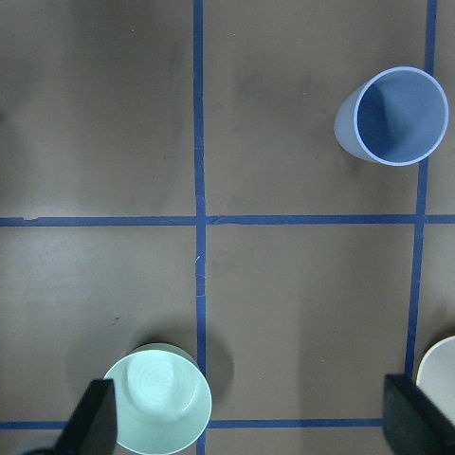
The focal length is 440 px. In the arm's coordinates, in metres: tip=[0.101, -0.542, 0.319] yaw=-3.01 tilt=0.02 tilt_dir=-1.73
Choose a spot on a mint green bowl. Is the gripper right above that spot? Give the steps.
Mint green bowl: pixel (162, 391)
Where the gripper would land: (224, 255)
Offset right in the picture ≈ -0.074 m
Offset up in the picture ≈ -0.156 m
Picture right, in the arm's axes = (cos(yaw), sin(yaw)) = (cos(-3.01), sin(-3.01)) = (-0.991, -0.131)
Picture up, in the arm's axes = (-sin(yaw), cos(yaw)) = (0.131, -0.991)
Move = offset right × picture right + offset up × picture up = -0.074 × (-0.991, -0.131) + (-0.156) × (0.131, -0.991) = (0.053, 0.164) m
Goal = tip + move = (0.101, -0.542) + (0.053, 0.164) = (0.154, -0.378) m
Distance to move = √(0.053² + 0.164²) = 0.172 m
Lined up (within 0.02 m)? 0.172 ≥ 0.02, so no
